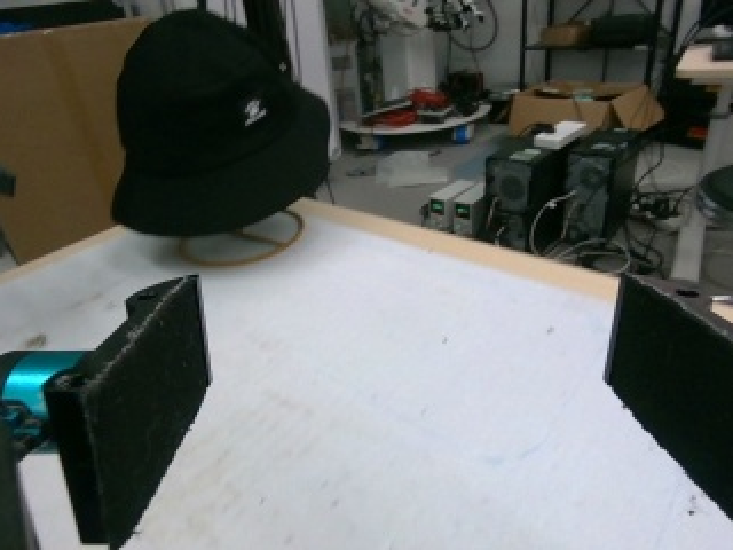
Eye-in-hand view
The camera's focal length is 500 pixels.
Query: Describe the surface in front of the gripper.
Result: It is a white tabletop with a light wood-coloured edge and some marks and specks on it.
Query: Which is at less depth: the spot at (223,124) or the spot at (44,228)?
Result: spot at (223,124)
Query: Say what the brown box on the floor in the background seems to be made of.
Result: Cardboard
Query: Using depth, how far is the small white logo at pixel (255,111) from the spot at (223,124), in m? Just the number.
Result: 0.036
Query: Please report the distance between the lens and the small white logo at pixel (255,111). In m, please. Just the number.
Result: 0.495
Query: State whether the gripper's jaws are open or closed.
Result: Open
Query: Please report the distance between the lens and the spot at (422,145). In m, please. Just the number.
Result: 2.994
